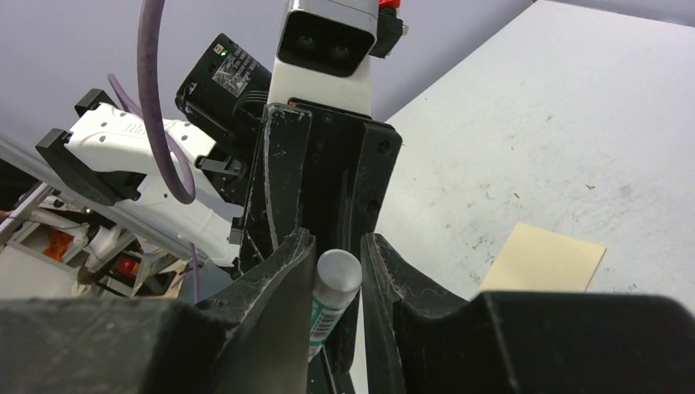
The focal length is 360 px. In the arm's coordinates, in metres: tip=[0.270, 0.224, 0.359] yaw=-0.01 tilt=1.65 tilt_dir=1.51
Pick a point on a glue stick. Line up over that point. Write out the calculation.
Glue stick: pixel (338, 267)
Going straight down, the gripper lands: below the picture
Offset right in the picture ≈ 0.001 m
Offset up in the picture ≈ -0.015 m (measured in the arm's xy plane; from this camera angle, the point appears above the landing spot)
Picture right, in the arm's axes = (cos(yaw), sin(yaw)) = (cos(-0.01), sin(-0.01)) = (1.000, -0.010)
Picture up, in the arm's axes = (-sin(yaw), cos(yaw)) = (0.010, 1.000)
Move = offset right · picture right + offset up · picture up = 0.001 · (1.000, -0.010) + (-0.015) · (0.010, 1.000) = (0.001, -0.015) m
Target = tip + move = (0.270, 0.224) + (0.001, -0.015) = (0.271, 0.209) m
Length of the move = √(0.001² + (-0.015)²) = 0.015 m
Lined up before moving (within 0.02 m)? 0.015 < 0.02, so yes
